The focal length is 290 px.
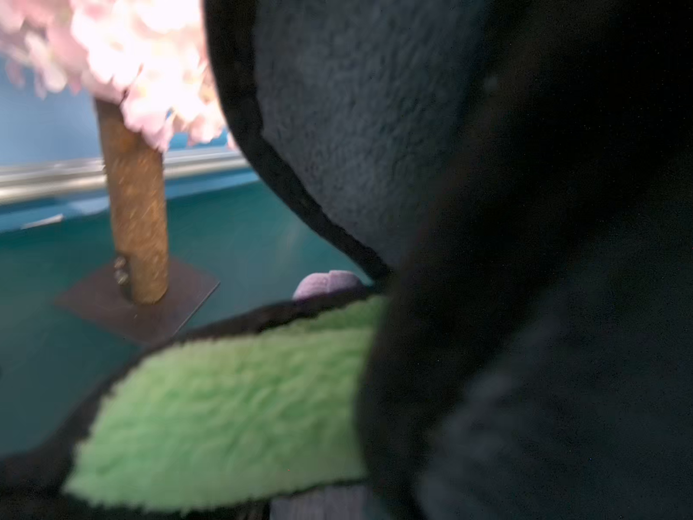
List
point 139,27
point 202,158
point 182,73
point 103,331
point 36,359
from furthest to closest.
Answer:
point 202,158 → point 103,331 → point 36,359 → point 182,73 → point 139,27

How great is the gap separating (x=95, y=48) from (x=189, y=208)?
39.0 cm

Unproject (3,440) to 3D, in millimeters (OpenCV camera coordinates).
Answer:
(-296, 144, 218)

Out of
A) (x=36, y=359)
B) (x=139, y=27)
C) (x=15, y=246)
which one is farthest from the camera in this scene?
(x=15, y=246)

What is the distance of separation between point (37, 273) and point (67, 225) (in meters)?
0.09

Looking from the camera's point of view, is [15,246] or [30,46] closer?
[30,46]

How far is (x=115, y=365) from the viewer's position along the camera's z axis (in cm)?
29.2

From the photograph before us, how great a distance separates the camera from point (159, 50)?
174mm

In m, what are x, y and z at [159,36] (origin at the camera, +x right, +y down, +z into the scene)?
(-0.108, -0.120, 0.169)

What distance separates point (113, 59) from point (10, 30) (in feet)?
0.20

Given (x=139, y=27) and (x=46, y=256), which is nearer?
(x=139, y=27)

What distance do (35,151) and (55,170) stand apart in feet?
0.12

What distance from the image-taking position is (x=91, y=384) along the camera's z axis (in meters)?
0.27

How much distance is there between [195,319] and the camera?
14.39 inches

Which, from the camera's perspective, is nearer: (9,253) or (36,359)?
(36,359)

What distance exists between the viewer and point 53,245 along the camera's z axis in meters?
0.37

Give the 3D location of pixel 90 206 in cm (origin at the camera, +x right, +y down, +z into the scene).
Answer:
(-40.3, -7.8, 43.4)

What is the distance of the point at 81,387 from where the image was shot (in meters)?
0.27

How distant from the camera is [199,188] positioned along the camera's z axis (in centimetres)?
56.9

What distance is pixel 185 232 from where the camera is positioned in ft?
1.54

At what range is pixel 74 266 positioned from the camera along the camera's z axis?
356mm

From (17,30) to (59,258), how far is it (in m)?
0.30

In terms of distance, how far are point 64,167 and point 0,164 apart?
2.35 inches
